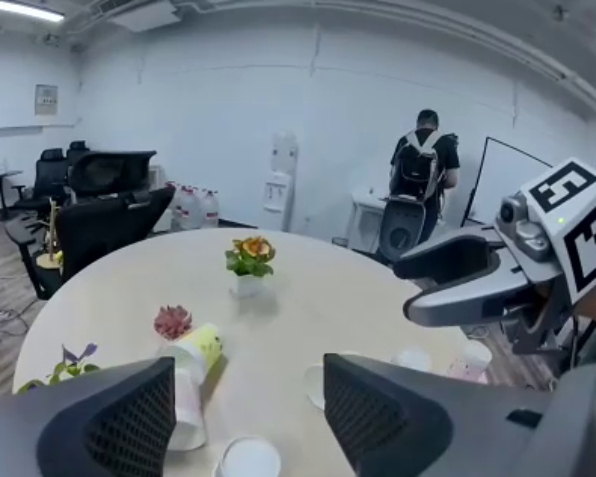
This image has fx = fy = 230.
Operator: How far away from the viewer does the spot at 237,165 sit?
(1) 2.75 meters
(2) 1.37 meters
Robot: 1
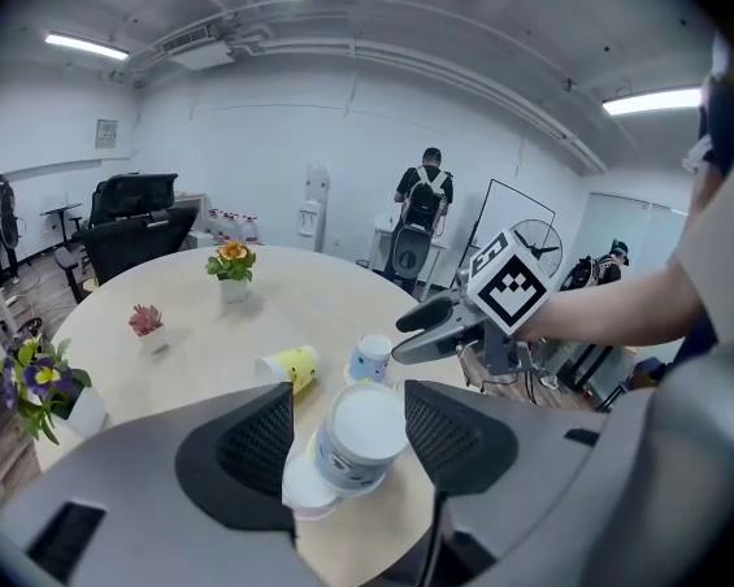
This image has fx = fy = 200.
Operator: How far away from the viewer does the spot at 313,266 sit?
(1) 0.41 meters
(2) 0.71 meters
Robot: 2
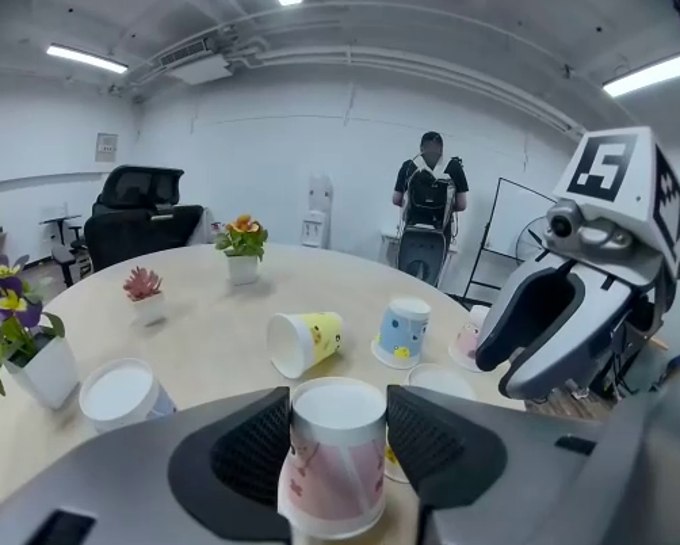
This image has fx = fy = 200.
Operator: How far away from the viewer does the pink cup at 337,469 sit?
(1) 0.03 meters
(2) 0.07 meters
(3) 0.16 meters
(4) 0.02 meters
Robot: 2
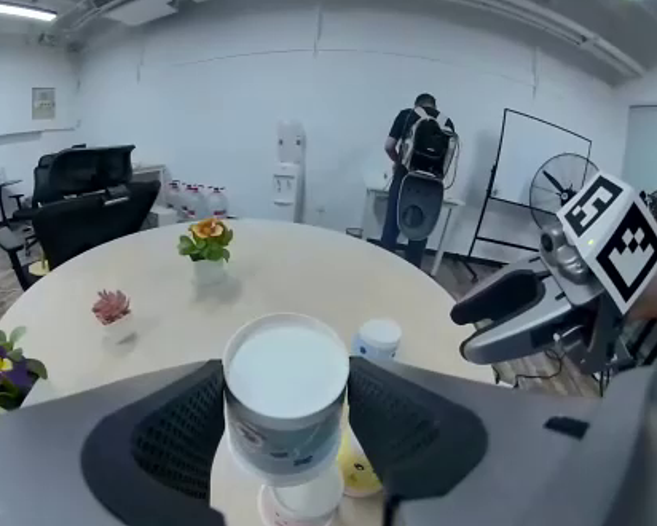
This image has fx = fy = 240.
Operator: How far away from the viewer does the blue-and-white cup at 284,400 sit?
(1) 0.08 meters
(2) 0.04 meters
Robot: 1
